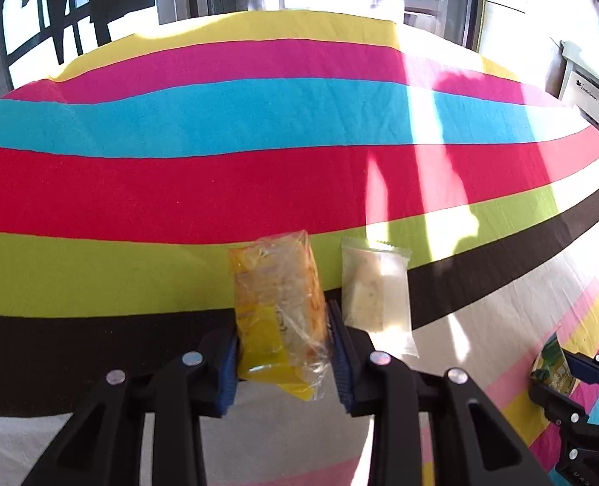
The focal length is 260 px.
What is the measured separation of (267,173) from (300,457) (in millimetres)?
187

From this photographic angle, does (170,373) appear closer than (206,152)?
Yes

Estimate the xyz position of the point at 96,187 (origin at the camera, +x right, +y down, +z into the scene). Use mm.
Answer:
(-128, -36, 128)

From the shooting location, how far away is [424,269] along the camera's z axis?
191 mm

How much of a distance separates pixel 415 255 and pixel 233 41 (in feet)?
0.78

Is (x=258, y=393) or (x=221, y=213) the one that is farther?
(x=221, y=213)

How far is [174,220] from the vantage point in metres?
0.15

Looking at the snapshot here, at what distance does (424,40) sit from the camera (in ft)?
0.70

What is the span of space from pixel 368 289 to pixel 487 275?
0.12m

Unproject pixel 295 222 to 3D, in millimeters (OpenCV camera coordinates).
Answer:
(-3, -15, 189)

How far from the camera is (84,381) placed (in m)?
0.10

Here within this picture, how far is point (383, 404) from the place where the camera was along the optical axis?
0.06 meters

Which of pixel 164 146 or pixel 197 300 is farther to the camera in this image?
pixel 164 146

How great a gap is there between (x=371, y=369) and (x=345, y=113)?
19.8 centimetres

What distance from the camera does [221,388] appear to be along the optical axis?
0.223ft

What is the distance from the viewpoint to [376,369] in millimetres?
72

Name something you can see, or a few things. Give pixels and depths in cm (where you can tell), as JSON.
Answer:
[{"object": "orange-and-clear snack packet", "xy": [276, 297]}, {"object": "pale clear packet", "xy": [376, 297]}, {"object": "striped cloth", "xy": [246, 113], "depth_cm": 18.2}, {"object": "white box", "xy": [591, 92]}]

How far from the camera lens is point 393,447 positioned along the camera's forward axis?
4.3cm
